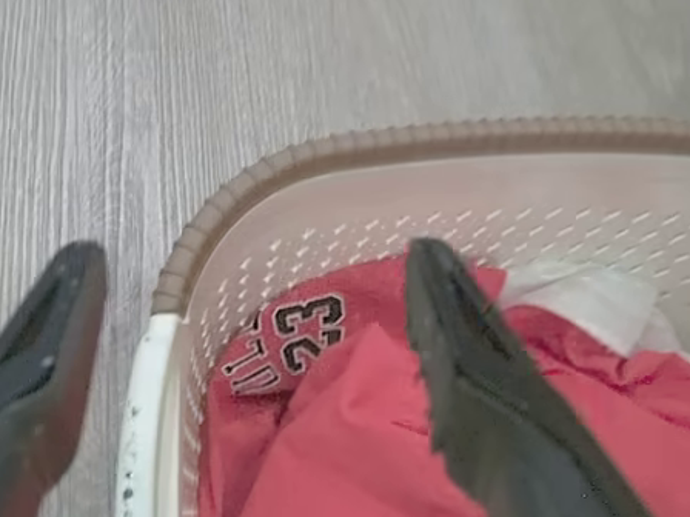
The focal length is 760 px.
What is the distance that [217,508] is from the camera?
30.7 centimetres

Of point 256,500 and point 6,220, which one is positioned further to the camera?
point 6,220

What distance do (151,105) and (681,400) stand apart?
0.295m

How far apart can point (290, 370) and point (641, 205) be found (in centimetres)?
15.5

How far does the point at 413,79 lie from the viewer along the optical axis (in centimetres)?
43.5

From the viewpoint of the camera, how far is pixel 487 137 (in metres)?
0.262

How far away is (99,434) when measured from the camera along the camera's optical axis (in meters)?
0.345

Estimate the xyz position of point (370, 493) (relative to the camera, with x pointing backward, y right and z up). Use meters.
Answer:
(-0.295, 0.009, -0.087)

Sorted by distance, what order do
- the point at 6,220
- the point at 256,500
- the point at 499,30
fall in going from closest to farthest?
the point at 256,500 → the point at 6,220 → the point at 499,30

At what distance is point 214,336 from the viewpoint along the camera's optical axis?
0.955 feet

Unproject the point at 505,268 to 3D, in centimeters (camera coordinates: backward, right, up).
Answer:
(-34.1, 7.0, -0.3)

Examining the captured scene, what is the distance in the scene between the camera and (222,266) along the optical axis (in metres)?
0.253

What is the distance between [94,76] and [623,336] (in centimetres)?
29.8

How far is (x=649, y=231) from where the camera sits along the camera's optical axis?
0.319 metres

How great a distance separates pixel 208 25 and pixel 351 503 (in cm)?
27.3

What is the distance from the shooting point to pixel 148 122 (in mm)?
397

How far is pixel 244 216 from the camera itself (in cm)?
24.1

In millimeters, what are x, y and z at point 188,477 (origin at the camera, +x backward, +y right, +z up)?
(-245, -50, -69)

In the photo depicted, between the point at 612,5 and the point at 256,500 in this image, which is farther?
the point at 612,5

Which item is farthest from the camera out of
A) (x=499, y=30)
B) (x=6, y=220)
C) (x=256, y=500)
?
(x=499, y=30)

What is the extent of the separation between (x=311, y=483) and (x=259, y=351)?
2.25 inches

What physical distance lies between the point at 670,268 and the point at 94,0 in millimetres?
333
